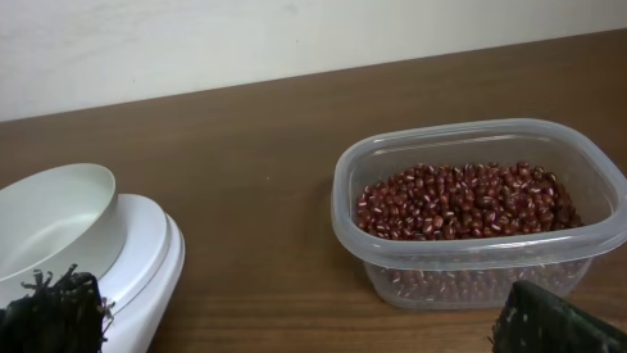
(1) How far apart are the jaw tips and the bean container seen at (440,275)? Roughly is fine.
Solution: 15 cm
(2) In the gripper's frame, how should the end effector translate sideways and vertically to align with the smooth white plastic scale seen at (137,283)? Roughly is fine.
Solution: left 11 cm and down 13 cm
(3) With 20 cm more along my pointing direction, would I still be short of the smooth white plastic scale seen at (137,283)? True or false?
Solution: false
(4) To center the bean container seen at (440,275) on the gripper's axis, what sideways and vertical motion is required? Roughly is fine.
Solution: right 7 cm and down 9 cm
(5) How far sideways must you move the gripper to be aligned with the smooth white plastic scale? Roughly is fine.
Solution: left 11 cm
